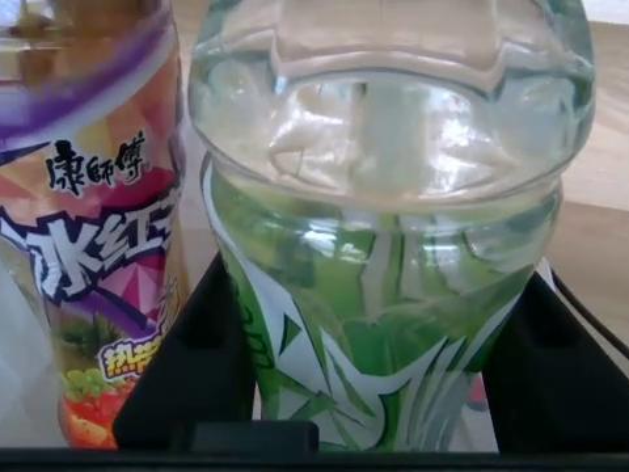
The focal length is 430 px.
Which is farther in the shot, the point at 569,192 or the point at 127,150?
the point at 569,192

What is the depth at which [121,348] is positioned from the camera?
0.141m

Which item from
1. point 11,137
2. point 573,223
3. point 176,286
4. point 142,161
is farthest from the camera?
point 573,223

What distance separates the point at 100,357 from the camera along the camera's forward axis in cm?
14.1

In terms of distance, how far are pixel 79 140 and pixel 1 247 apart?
0.137 ft

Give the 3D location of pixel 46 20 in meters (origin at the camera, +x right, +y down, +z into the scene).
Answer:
(-0.054, -0.043, 0.088)

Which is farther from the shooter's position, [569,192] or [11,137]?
[569,192]

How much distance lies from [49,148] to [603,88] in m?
0.393

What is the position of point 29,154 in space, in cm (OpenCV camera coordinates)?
(-6.1, -1.8, 9.4)

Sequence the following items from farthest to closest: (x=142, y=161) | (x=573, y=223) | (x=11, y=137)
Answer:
1. (x=573, y=223)
2. (x=142, y=161)
3. (x=11, y=137)

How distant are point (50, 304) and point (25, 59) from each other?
68mm

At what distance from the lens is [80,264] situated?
0.116 metres

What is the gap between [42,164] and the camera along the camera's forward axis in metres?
0.096

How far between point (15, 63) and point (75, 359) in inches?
3.68

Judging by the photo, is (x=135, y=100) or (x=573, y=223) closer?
(x=135, y=100)

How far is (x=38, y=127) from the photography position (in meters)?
0.091

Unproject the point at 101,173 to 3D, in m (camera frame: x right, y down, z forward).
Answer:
(-0.051, -0.015, 0.104)

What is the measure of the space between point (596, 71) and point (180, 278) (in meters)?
0.358

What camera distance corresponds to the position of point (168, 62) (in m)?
0.110

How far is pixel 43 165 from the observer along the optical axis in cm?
9.6

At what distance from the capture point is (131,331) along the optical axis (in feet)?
0.451

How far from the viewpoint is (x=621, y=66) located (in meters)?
0.324

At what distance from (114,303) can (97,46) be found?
7.2cm
